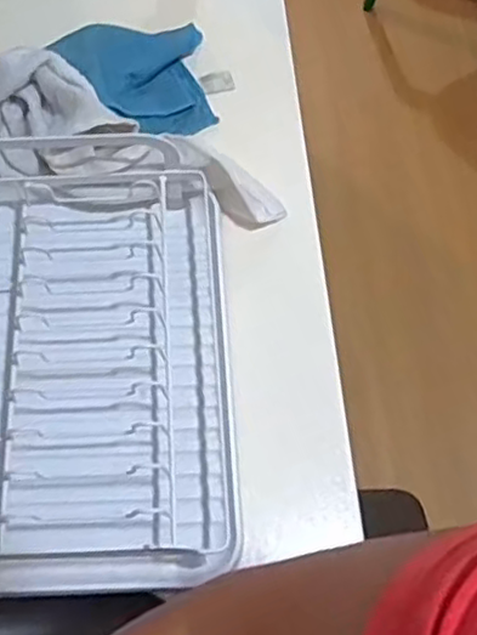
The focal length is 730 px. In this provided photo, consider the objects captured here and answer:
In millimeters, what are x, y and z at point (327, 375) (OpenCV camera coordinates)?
(66, 42, 577)

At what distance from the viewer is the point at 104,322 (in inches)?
22.25

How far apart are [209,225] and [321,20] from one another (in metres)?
1.177

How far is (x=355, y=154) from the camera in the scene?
1.539 m

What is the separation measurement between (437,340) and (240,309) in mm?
960

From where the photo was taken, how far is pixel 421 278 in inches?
59.36

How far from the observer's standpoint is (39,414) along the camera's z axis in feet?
1.697

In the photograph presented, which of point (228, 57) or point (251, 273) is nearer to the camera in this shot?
point (251, 273)

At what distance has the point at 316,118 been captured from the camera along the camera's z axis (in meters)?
1.530

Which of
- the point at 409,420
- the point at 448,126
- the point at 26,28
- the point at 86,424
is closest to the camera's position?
the point at 86,424

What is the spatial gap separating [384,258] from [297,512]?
3.350 ft

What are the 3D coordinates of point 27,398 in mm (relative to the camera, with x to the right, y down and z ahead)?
(-150, 57, 516)

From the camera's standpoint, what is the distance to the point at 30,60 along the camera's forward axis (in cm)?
56.7

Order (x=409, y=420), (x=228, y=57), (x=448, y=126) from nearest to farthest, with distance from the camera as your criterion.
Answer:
(x=228, y=57)
(x=409, y=420)
(x=448, y=126)

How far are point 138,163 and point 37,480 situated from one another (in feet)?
0.811

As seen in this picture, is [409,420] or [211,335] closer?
[211,335]

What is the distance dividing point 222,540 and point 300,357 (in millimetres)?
147

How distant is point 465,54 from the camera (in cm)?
167.9

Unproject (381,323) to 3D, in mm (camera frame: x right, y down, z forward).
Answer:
(273, 7, 1466)

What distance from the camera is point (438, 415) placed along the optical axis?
143.8 centimetres

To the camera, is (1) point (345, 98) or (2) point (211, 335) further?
(1) point (345, 98)

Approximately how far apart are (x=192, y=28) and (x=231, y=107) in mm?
93

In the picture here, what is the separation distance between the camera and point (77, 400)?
1.760 feet
